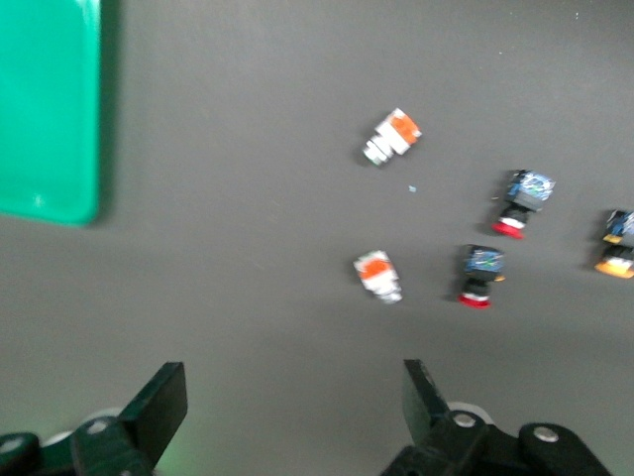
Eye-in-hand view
Straight-line distance, the spot at pixel (319,396) to the spot at pixel (60,299), in millimetres? A rough figure will do. 387 millimetres.
In terms of depth, which comes first from the camera: the spot at pixel (60,299) or the spot at pixel (435,45)? The spot at pixel (435,45).
Find the depth of the spot at pixel (49,359). Use millimetres. A rough figure will do. 554 millimetres.
How far apart, point to point, are the spot at pixel (435,45) and the spot at pixel (51,327), in millimetres? A rough figure will do. 622 millimetres.
